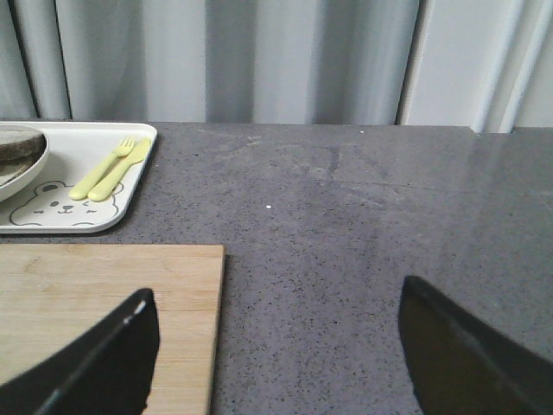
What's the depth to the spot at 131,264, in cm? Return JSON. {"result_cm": 39.5}
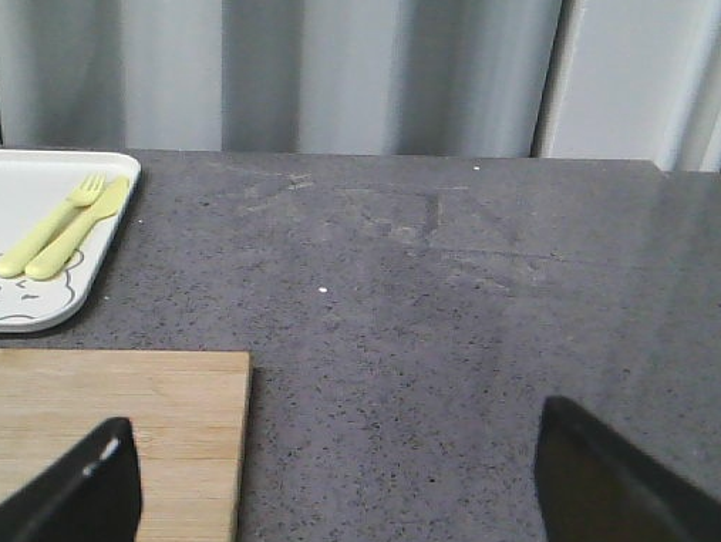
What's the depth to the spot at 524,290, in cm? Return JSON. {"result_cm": 52.8}
